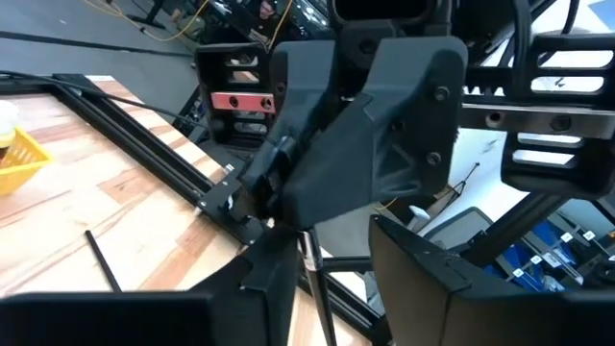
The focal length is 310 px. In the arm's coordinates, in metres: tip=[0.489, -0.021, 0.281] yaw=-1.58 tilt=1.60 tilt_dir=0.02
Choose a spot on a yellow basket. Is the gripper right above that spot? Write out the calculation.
Yellow basket: pixel (26, 158)
Where the gripper would land: (338, 230)
Offset right in the picture ~ -0.230 m
Offset up in the picture ~ 0.231 m
Picture right, in the arm's axes = (cos(yaw), sin(yaw)) = (cos(-1.58), sin(-1.58)) = (-0.009, -1.000)
Picture up, in the arm's axes = (-sin(yaw), cos(yaw)) = (1.000, -0.009)
Move = offset right * picture right + offset up * picture up = -0.230 * (-0.009, -1.000) + 0.231 * (1.000, -0.009) = (0.233, 0.228) m
Target = tip + move = (0.489, -0.021) + (0.233, 0.228) = (0.722, 0.207) m
Length of the move = sqrt(0.233**2 + 0.228**2) = 0.326 m
Lined up (within 0.02 m)? 0.326 >= 0.02, so no
